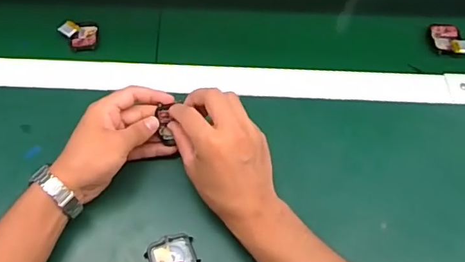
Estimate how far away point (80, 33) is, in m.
0.593
